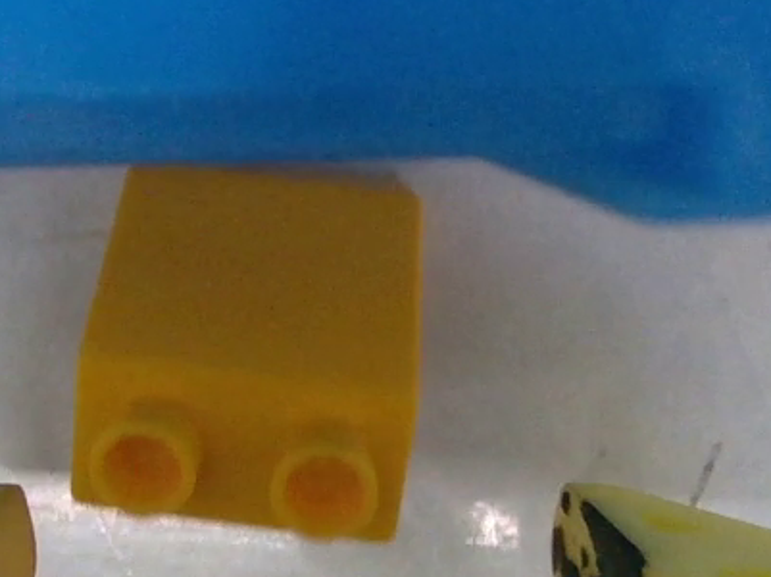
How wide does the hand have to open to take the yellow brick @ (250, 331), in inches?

About 1.3in

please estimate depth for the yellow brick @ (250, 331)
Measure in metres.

About 0.073m

